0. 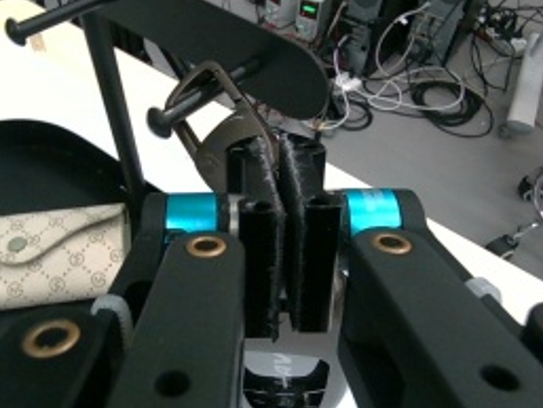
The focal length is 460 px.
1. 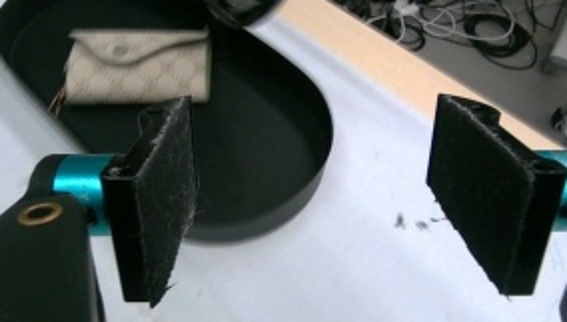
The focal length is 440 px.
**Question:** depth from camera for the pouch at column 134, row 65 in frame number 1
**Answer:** 0.31 metres.

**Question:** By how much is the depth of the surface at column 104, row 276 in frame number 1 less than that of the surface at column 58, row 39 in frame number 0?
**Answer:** 0.22 metres.

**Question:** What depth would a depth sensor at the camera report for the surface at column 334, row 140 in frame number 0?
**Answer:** 1.32 metres.

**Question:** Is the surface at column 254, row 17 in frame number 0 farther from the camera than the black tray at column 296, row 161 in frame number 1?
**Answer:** Yes.

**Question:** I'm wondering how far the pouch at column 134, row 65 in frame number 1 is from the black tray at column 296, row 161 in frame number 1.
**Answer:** 0.14 metres.

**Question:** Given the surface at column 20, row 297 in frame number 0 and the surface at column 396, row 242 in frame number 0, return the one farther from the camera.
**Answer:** The surface at column 20, row 297 in frame number 0.

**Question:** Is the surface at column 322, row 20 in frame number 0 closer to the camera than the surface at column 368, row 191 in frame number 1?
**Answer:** No.

